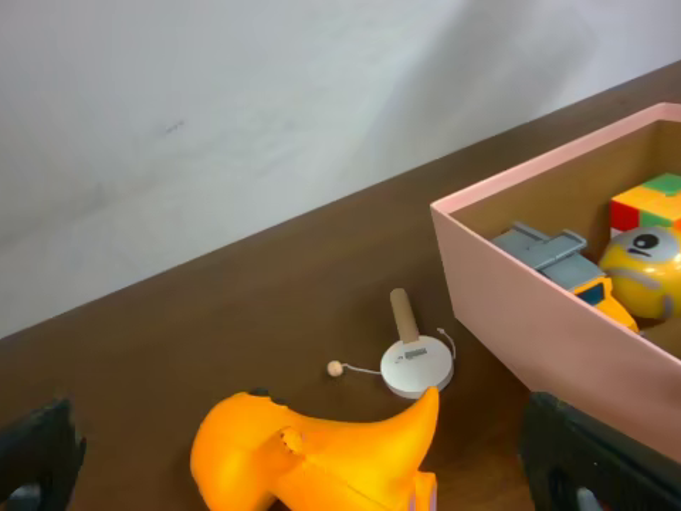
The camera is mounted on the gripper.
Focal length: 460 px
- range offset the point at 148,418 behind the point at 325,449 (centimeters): 15
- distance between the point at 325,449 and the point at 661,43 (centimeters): 74
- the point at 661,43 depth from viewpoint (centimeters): 67
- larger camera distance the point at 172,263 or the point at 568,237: point at 172,263
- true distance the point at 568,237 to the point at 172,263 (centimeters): 49
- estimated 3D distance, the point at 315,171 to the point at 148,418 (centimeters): 37
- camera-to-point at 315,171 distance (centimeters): 62
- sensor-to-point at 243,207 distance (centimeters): 61
